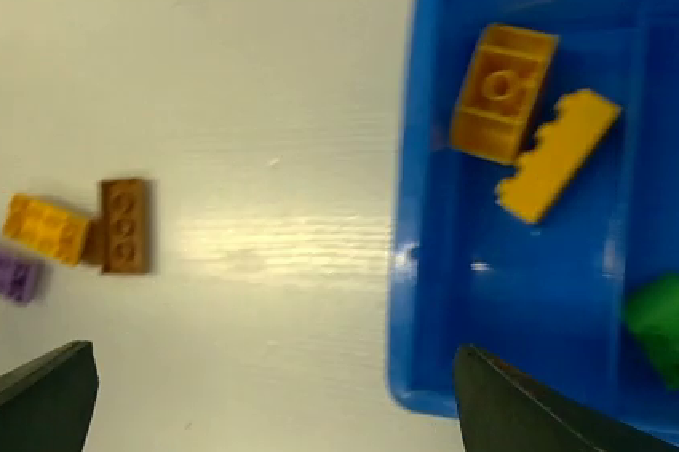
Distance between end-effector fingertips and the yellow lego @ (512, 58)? 212 millimeters.
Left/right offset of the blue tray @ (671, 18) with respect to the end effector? Right by 180 millimeters.
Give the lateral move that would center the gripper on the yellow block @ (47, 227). Left by 160 millimeters.
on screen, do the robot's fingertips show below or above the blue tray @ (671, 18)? Below.
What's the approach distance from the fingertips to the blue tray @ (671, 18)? 199 millimeters.
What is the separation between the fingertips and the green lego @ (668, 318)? 225 millimeters.
